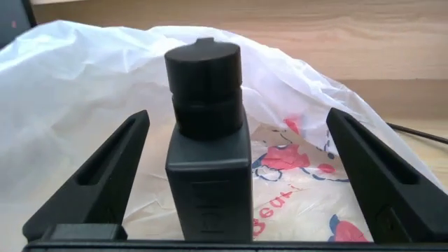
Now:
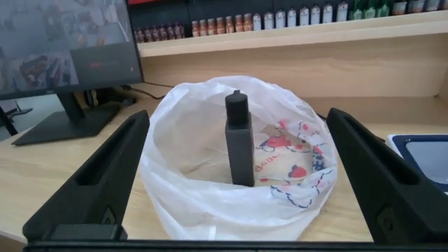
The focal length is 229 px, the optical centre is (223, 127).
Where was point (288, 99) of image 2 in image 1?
[305, 76]
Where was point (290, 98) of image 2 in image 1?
[308, 75]
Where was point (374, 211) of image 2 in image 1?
on the gripper
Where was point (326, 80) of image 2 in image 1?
[339, 55]
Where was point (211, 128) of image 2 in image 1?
[154, 134]
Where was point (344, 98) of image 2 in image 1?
[365, 81]
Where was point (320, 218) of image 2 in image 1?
out of view
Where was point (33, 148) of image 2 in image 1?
out of view
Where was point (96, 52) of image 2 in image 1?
out of view
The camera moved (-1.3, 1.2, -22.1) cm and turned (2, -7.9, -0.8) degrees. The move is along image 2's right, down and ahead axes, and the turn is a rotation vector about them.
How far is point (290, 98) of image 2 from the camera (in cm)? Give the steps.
In image 1: (308, 75)
Lens distortion: small
Corrected for the turn = (308, 75) rotated by (-2, 7.9, 0.8) degrees = (346, 82)
Parallax in x = 346 - 290 = 56 px
Pixels from centre = 346 - 223 = 123 px
Depth = (focal length * move right - pixels from centre * move ahead) / parallax = (229 * (-1.3) - 123 * (-22.1)) / 56 = (-297.7 - (-2718.3)) / 56 = 2420.6 / 56 = 43.2 cm
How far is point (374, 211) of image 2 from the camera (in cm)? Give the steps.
In image 1: it moves with the camera, so can't triangulate
Depth by eye ≈ 8.4 cm
